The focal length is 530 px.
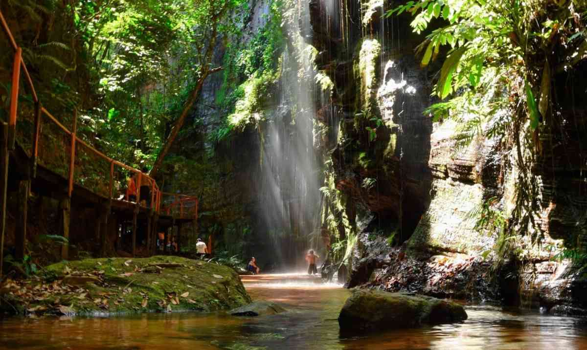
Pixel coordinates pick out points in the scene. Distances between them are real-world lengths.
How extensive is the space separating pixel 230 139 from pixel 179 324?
27.3 meters

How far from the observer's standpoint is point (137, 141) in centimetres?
2441

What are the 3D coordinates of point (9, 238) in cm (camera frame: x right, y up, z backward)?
(-571, -127, -1058)

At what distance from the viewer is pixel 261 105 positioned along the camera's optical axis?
31.0 meters

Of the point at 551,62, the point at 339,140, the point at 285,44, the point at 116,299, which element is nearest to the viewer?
the point at 116,299

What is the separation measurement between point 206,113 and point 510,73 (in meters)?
27.4

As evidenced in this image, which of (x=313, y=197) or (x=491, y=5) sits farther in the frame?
(x=313, y=197)

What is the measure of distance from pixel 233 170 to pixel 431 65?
19.8 meters

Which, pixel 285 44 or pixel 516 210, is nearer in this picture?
pixel 516 210

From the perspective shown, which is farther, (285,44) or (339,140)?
(285,44)

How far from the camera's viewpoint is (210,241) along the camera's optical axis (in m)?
28.9

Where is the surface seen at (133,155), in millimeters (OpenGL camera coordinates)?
(-7468, 924, -24562)

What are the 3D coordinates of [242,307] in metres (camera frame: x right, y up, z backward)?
(-0.69, -1.79, -7.14)

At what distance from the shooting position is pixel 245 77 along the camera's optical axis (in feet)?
110

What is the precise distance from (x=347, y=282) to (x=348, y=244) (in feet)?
12.8

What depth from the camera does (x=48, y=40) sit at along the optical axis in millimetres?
15234

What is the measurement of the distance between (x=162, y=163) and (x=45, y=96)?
50.2 ft

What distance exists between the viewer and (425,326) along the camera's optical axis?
5.91 m

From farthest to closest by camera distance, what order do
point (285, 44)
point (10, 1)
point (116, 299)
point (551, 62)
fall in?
point (285, 44), point (10, 1), point (551, 62), point (116, 299)

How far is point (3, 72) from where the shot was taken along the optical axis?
1158 centimetres

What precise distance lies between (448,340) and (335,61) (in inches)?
590

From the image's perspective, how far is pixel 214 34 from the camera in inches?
854

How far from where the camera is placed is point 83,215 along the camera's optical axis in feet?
50.8
